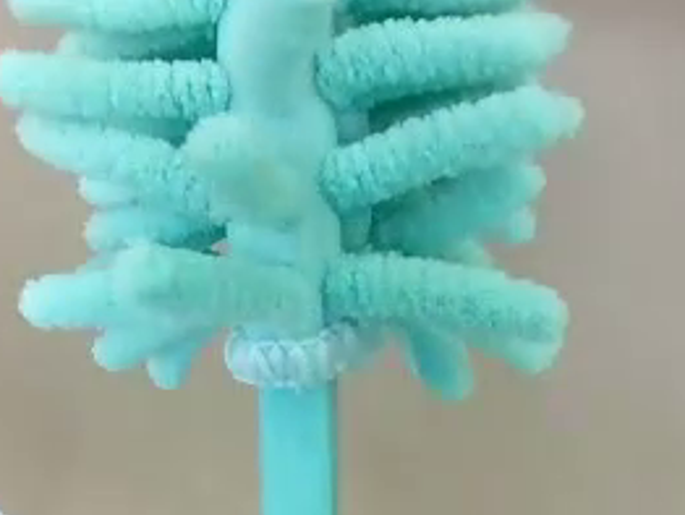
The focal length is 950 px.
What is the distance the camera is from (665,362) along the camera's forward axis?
40.8 centimetres

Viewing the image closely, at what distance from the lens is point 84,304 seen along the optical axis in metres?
0.108

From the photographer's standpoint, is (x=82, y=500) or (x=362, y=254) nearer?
(x=362, y=254)

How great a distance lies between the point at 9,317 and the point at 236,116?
37.8 cm

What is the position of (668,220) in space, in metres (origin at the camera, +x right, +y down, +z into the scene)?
(0.144, -0.018, 0.403)

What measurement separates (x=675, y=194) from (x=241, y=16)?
0.343 m

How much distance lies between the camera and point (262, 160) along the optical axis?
0.314 feet

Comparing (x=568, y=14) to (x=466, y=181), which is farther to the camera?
(x=568, y=14)

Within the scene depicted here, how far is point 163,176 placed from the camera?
0.102 m

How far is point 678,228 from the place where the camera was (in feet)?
1.321

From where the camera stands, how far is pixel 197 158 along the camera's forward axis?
0.096 meters

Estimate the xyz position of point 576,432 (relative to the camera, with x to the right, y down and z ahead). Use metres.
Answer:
(0.107, 0.078, 0.416)

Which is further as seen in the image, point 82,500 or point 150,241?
point 82,500

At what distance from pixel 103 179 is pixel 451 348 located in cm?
4.6

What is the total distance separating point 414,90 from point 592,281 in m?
0.326

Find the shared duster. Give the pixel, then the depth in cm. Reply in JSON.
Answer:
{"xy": [291, 35], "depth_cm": 9.6}

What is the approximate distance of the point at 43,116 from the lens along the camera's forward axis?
0.353 feet

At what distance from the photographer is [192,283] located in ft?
0.320
